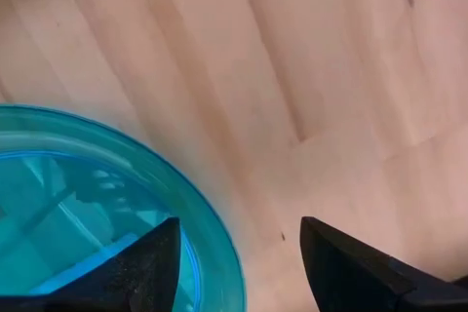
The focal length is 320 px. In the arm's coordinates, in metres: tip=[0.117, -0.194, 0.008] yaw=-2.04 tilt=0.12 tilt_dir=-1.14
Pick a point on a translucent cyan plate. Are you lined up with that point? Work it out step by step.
Translucent cyan plate: at (9, 235)
Where the gripper would land: (236, 204)
Gap right in the image: about -0.094 m
Gap up in the image: about -0.013 m
Image right, in the arm's axes = (cos(yaw), sin(yaw)) = (cos(-2.04), sin(-2.04)) = (-0.452, -0.892)
Image up, in the arm's axes = (-sin(yaw), cos(yaw)) = (0.892, -0.452)
Move = gap right * image right + gap up * image up = -0.094 * (-0.452, -0.892) + (-0.013) * (0.892, -0.452) = (0.031, 0.090) m
Goal = tip + move = (0.117, -0.194) + (0.031, 0.090) = (0.148, -0.104) m
Length of the move = sqrt(0.031^2 + 0.090^2) = 0.095 m
Lined up (within 0.02 m)? 0.095 >= 0.02, so no
